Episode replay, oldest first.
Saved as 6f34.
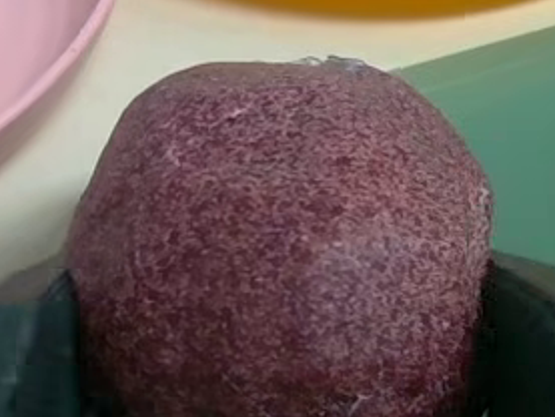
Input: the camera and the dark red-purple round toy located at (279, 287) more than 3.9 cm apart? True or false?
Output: true
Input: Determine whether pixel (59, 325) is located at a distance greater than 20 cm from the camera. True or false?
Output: false
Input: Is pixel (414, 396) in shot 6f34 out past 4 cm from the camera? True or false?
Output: true
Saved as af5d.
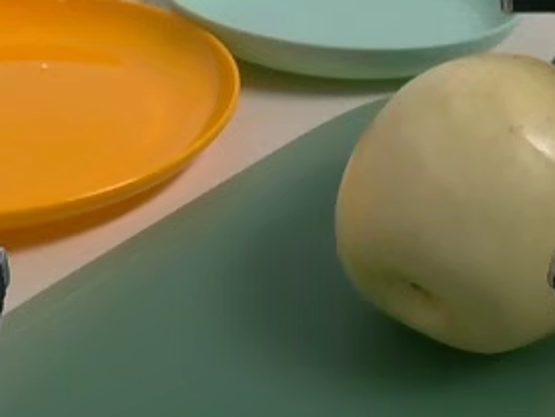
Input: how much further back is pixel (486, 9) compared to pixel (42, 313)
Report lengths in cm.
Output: 20.4
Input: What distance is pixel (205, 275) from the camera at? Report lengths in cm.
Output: 24.1
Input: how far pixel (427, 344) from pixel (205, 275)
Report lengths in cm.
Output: 6.8
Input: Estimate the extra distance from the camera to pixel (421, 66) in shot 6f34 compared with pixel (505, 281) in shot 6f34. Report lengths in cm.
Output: 9.5
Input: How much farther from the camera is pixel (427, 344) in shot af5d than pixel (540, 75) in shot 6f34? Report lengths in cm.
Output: 3.3
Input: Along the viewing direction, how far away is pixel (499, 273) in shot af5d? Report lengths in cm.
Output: 17.7
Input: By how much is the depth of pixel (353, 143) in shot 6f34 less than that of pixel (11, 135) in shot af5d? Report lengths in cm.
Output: 21.5
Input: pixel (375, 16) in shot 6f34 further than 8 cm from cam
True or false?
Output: true
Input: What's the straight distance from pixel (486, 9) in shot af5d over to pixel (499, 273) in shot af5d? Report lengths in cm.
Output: 28.3
